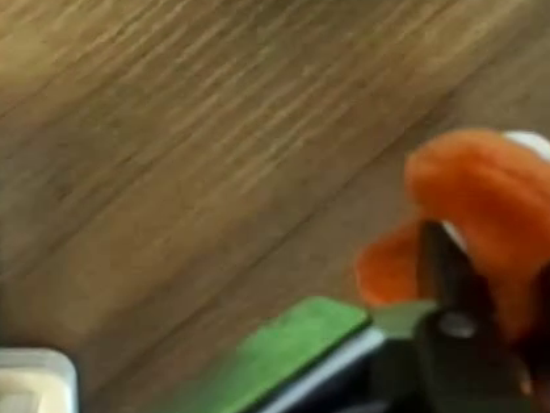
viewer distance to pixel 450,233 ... 0.15 metres
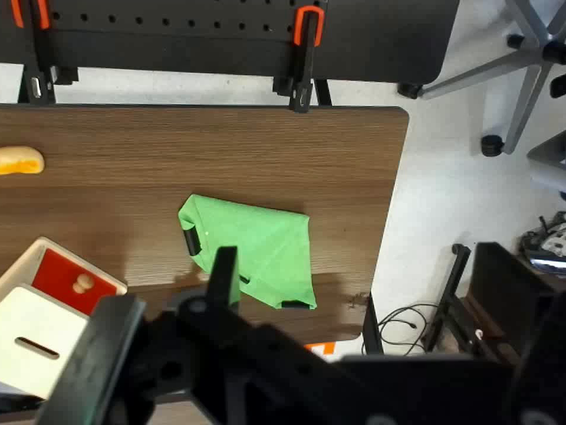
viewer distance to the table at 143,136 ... 0.55 metres
